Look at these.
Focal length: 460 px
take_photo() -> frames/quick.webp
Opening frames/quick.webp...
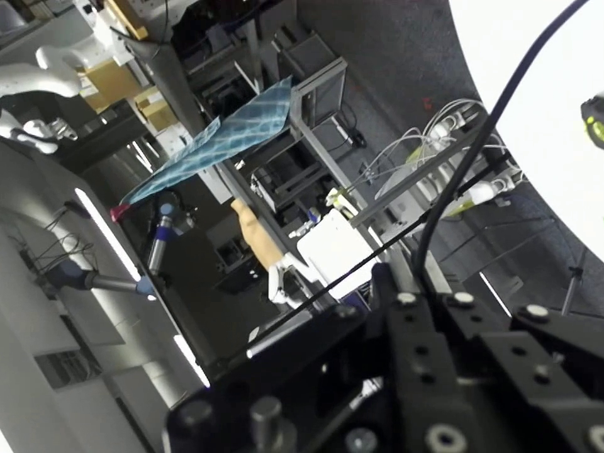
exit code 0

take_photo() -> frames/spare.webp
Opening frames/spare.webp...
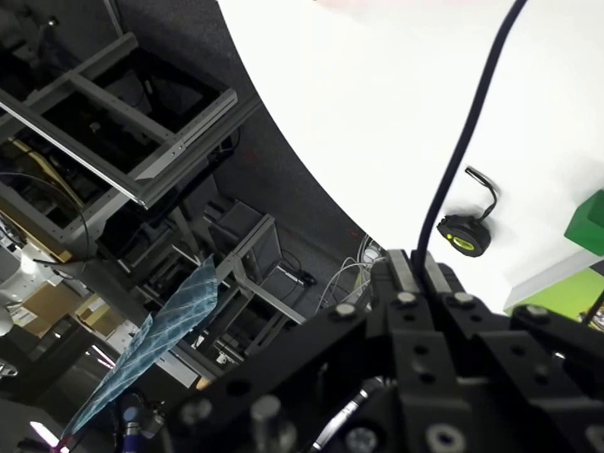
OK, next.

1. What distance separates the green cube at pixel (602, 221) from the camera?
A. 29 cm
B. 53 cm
B.
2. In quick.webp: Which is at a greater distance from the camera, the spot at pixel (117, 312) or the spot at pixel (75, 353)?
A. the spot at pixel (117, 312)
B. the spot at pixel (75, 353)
A.
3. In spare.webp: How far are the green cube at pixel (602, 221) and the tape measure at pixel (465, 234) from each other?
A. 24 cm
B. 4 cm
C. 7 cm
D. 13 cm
A.
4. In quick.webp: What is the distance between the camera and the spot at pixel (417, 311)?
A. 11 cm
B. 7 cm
A.
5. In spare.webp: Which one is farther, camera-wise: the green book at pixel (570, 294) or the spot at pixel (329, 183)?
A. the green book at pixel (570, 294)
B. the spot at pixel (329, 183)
B.
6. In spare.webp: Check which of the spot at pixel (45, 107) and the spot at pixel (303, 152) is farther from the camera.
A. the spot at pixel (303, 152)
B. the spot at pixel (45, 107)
B.
